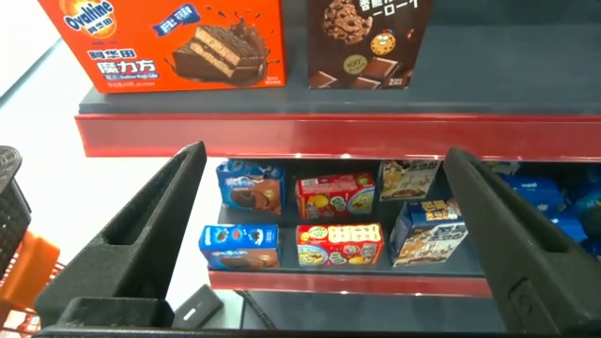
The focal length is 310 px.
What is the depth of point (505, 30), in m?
0.334
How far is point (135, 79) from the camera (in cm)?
26.6
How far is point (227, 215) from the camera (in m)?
0.663
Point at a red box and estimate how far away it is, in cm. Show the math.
Pixel: (331, 244)
Endpoints: (298, 246), (383, 243)
Size in pixels = √((383 - 298)² + (246 - 243)²) = 85 px
True size ≈ 14.7 cm
Depth = focal length × true size / size in pixels = 310 × 14.7 / 85 = 53.6 cm
